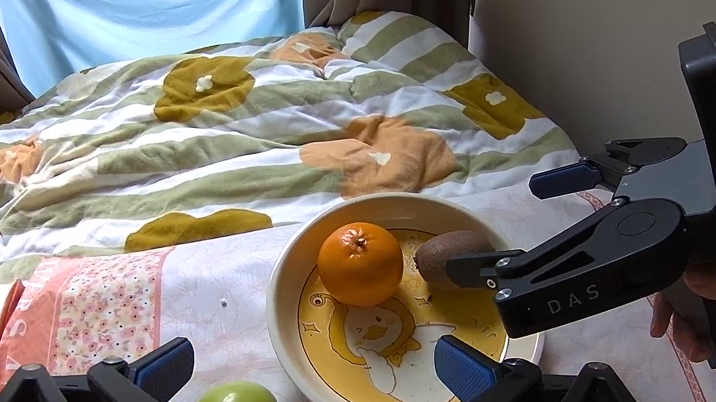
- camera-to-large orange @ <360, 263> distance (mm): 245
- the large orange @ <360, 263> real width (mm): 59
